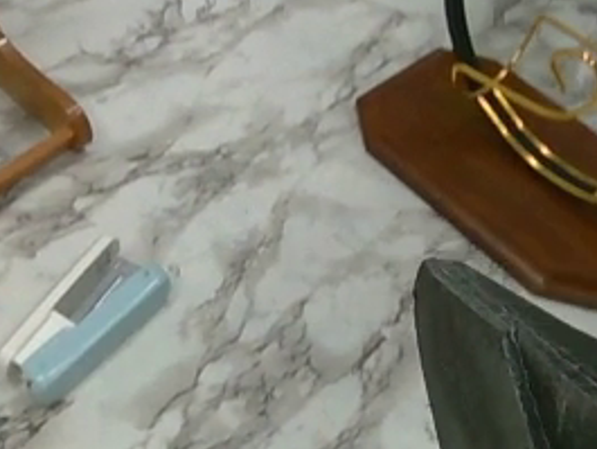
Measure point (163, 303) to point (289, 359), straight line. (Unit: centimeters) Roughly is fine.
It's about 8 centimetres.
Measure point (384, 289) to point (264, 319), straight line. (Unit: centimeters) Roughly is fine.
It's about 8 centimetres.
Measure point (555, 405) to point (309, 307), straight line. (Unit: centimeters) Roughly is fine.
It's about 44 centimetres.
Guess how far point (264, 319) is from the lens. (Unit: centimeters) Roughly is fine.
Somewhere near 53 centimetres.
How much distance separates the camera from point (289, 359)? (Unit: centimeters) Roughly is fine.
52 centimetres.
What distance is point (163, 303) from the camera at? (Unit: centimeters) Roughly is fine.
53 centimetres, roughly.
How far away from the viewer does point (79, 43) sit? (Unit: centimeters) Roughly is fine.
That's 65 centimetres.
